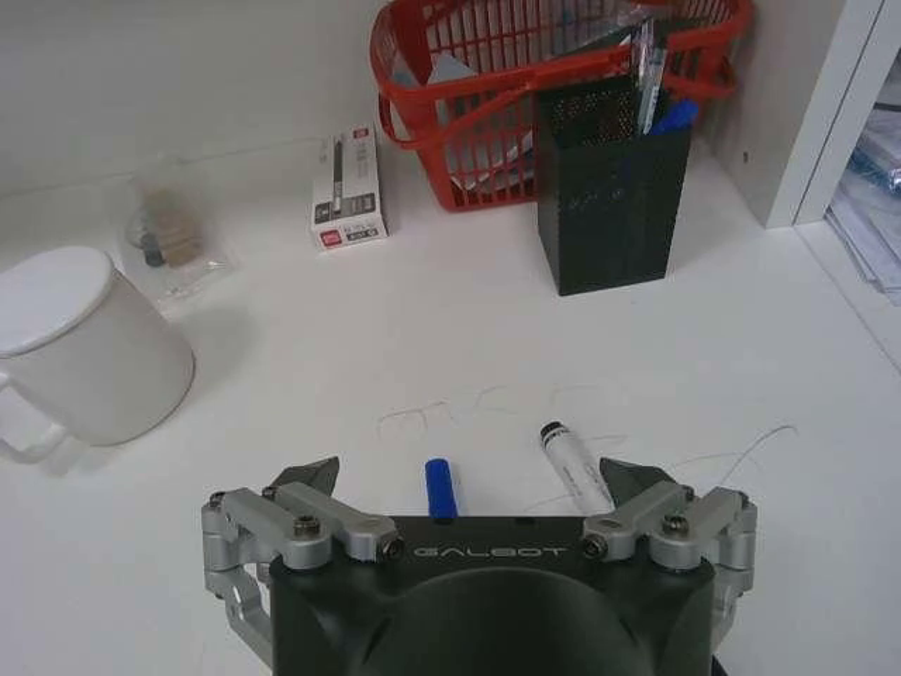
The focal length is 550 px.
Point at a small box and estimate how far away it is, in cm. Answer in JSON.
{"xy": [349, 183], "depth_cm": 45.9}
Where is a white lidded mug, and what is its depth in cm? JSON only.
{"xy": [78, 347], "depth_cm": 30.0}
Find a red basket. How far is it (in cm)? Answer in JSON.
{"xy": [480, 83], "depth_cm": 33.9}
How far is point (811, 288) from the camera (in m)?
0.343
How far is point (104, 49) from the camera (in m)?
0.491
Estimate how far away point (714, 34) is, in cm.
33.5
